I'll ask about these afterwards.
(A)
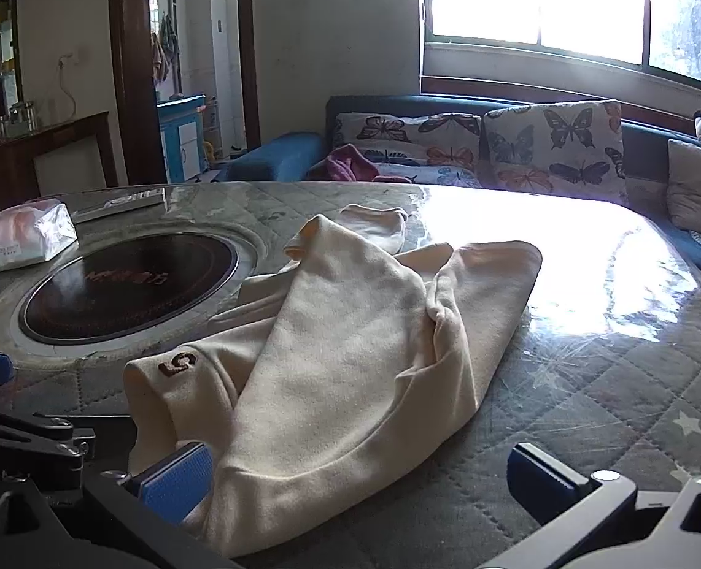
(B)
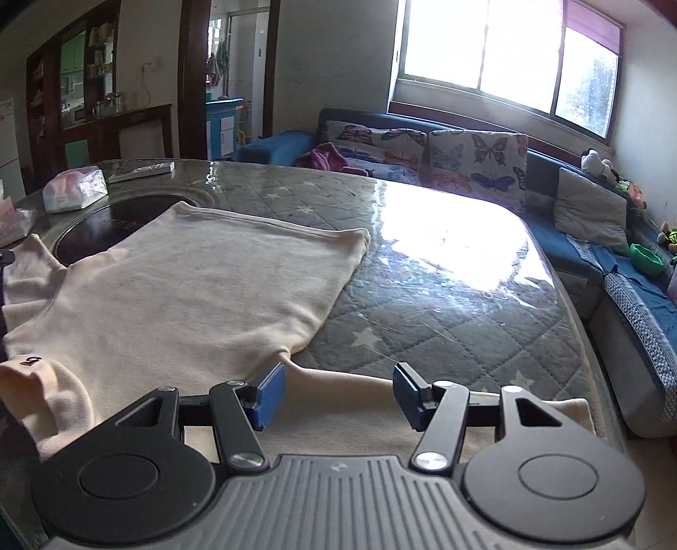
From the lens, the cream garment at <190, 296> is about ten inches away.
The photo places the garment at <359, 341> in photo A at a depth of eleven inches.
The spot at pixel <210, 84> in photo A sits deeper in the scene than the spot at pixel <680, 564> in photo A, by one hundred fifty inches.
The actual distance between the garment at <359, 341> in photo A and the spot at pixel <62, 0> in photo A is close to one hundred eleven inches.
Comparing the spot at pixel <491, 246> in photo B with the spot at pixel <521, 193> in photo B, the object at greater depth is the spot at pixel <521, 193> in photo B.
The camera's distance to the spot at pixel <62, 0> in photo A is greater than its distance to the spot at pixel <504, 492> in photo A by sixty-five inches.
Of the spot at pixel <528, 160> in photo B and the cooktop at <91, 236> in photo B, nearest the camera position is the cooktop at <91, 236> in photo B.
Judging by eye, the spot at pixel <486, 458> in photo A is eight inches from the camera.
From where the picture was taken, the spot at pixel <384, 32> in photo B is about fifty-five inches away.
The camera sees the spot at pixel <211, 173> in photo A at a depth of one hundred forty-five inches.
